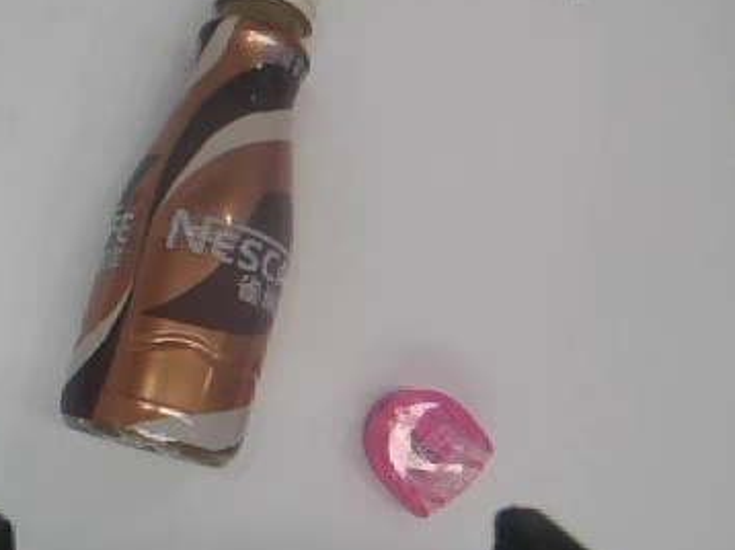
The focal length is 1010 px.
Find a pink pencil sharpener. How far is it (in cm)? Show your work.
Pixel: (430, 450)
Edges: (384, 397), (463, 492)
Apparent size = sqrt((463 - 384)^2 + (492 - 397)^2) = 124 px
Real size ≈ 4.1 cm
Distance = focal length * real size / apparent size = 1010 * 4.1 / 124 = 33.4 cm
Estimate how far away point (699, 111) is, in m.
0.38
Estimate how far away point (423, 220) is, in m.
0.36
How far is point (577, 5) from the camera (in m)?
0.38
